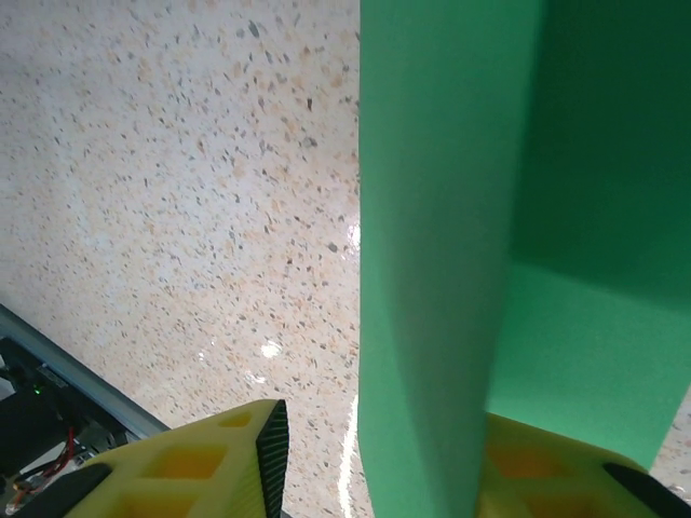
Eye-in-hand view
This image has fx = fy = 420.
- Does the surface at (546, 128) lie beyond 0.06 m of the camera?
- yes
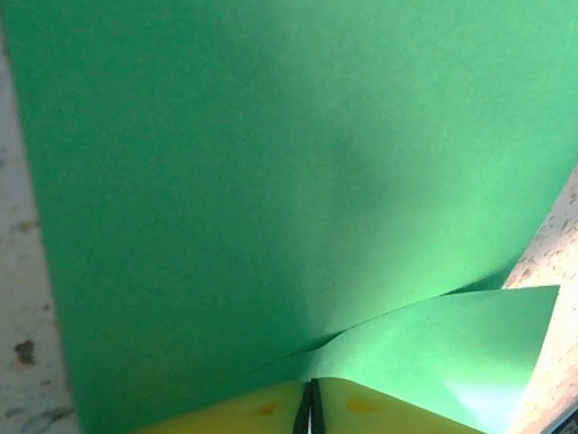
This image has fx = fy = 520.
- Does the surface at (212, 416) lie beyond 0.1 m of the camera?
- no
